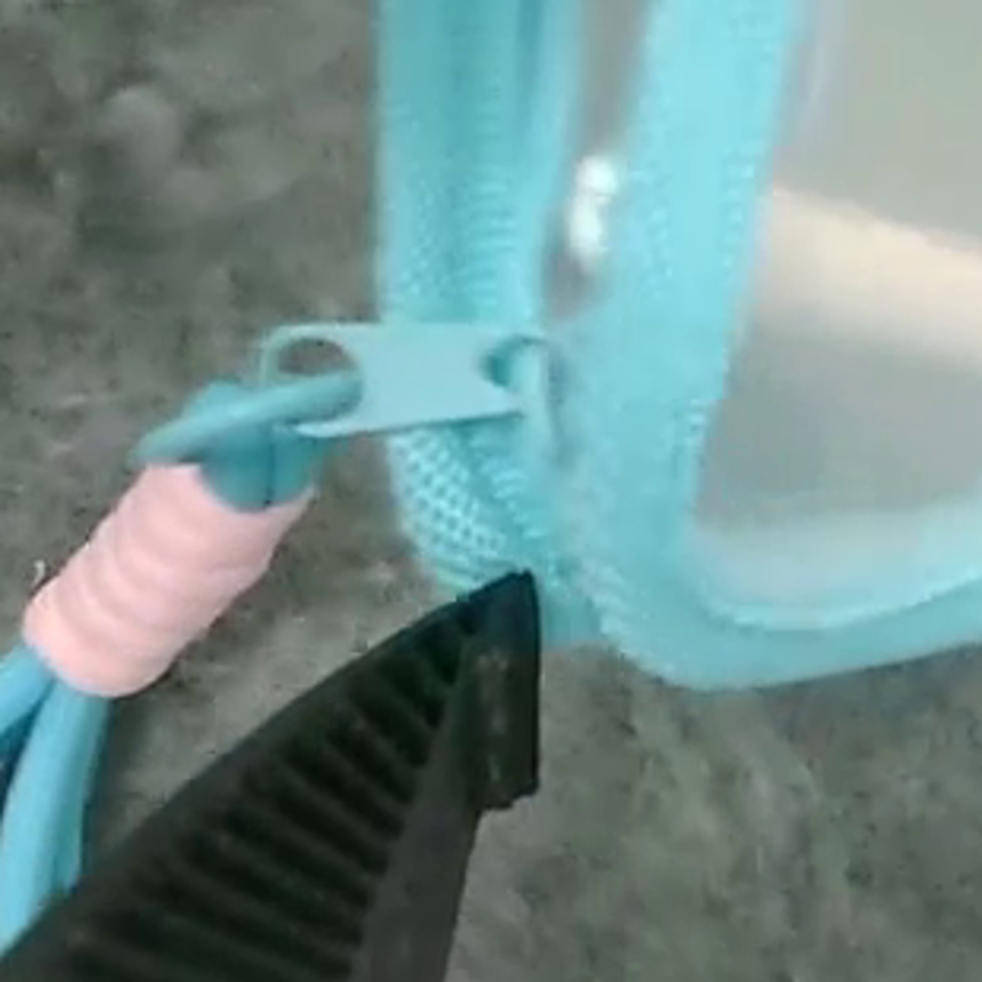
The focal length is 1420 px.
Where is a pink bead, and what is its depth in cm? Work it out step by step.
Pixel: (159, 571)
Opposite edges: (107, 517), (219, 615)
Apparent size = √((219 − 107)² + (615 − 517)²) = 149 px
Actual size ≈ 1.5 cm
Distance from the camera = focal length × actual size ÷ apparent size = 1420 × 1.5 ÷ 149 = 14.3 cm
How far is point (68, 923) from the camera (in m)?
0.084
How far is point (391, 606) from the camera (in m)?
0.169
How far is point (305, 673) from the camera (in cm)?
16.5
